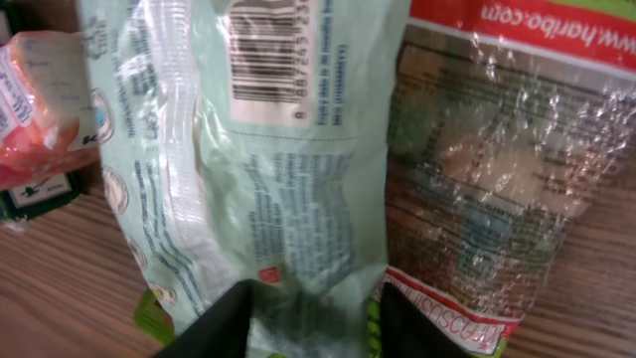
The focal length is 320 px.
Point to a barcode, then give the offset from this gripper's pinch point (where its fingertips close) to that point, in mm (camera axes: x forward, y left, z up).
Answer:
(273, 60), offset (-35, 7, 57)

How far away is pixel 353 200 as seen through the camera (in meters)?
0.072

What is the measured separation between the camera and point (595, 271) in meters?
0.094

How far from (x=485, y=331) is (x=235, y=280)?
7.3cm

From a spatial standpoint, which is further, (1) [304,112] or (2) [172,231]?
(2) [172,231]

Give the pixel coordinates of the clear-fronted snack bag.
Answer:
(477, 179)

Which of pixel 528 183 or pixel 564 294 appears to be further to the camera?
pixel 564 294

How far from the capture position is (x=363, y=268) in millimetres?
80

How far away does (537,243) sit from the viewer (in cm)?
7.9

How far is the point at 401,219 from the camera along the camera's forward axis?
0.303 feet

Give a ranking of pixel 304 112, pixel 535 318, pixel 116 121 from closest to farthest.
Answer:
pixel 304 112
pixel 116 121
pixel 535 318

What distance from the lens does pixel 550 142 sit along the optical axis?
0.231 ft

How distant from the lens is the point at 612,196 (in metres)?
0.087

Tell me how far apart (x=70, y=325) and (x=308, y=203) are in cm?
26.0

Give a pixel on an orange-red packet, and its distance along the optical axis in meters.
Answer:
[36,109], 0.086 meters

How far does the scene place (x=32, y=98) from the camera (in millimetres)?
85

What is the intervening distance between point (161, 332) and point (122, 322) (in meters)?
0.091

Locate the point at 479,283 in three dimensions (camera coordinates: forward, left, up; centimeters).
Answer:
(8.7, -4.5, -2.9)

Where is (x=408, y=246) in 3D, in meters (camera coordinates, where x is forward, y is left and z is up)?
(0.094, -0.027, -0.020)

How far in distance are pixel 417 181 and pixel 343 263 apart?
0.096 feet
